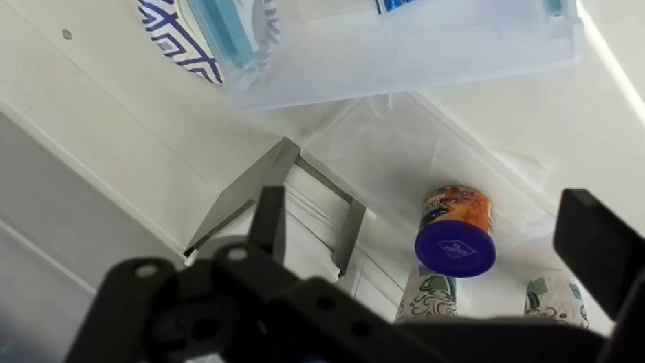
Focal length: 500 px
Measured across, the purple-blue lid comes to 3 inches.
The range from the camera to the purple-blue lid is 22 inches.
